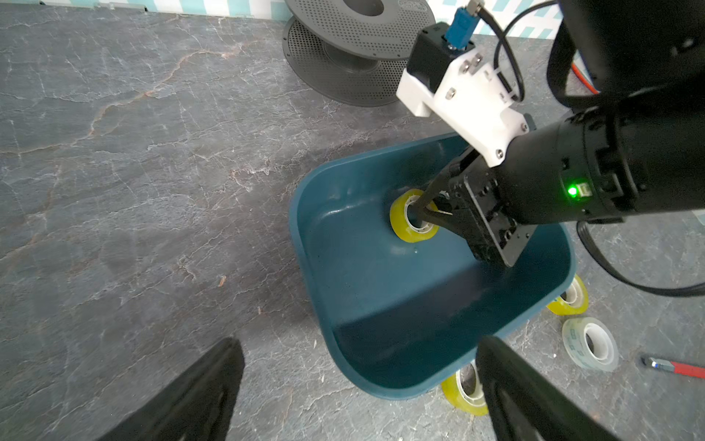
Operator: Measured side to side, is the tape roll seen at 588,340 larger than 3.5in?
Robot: No.
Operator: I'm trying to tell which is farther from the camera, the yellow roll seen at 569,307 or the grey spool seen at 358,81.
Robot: grey spool
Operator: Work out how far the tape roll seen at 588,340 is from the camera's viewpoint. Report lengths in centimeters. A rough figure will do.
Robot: 27
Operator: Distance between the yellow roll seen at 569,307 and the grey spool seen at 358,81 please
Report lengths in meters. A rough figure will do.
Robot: 0.35
